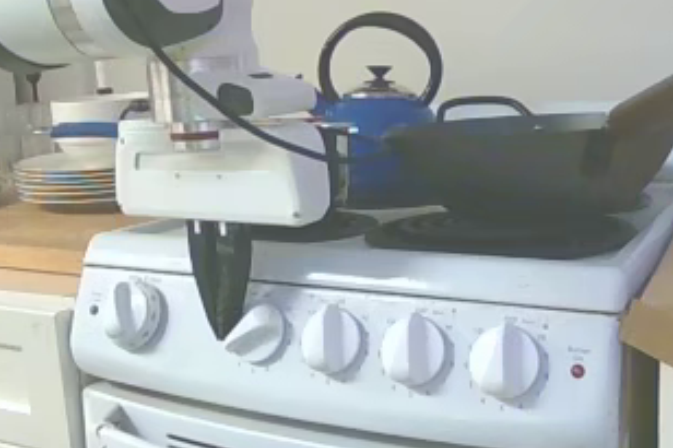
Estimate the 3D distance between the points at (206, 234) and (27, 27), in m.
0.21
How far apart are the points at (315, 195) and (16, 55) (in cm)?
23.0
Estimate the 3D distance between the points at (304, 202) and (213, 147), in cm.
9.0
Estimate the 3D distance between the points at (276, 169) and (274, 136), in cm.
2.6
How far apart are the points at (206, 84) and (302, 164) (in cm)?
9.1
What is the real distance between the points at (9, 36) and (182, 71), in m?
0.12
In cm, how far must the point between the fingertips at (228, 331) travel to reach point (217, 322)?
1.5
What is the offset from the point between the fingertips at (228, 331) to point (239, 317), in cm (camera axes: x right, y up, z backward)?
1.0, 1.2, 0.6
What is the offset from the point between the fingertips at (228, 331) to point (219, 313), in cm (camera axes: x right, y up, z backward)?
-0.5, 1.6, 1.3
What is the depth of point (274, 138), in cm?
60.9
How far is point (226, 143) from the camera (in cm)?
64.2
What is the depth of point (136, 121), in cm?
71.6
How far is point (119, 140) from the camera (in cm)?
71.1
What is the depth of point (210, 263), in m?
0.68
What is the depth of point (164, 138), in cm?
68.0
